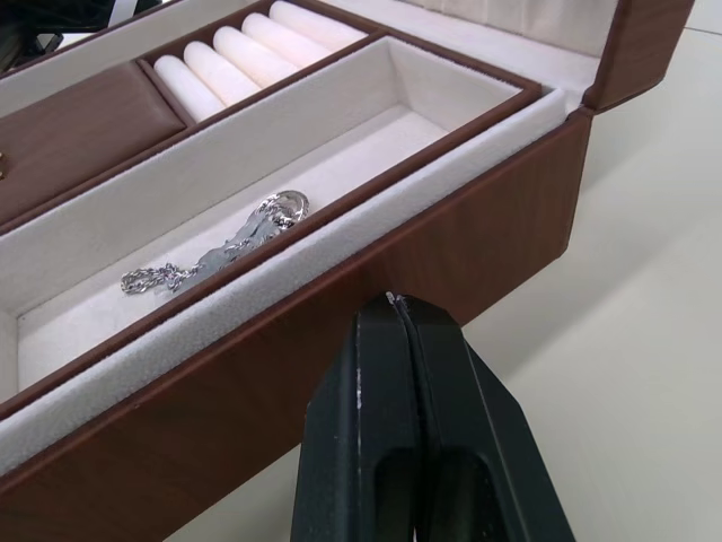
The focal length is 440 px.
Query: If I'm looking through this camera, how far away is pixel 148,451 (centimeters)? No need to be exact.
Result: 9
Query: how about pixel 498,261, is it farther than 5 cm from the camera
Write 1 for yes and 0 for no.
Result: 1
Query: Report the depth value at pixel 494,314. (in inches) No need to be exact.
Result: 5
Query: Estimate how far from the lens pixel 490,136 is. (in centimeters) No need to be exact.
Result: 10
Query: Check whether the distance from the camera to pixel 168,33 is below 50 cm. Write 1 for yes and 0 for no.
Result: 1
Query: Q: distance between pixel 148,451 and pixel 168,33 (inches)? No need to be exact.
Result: 8
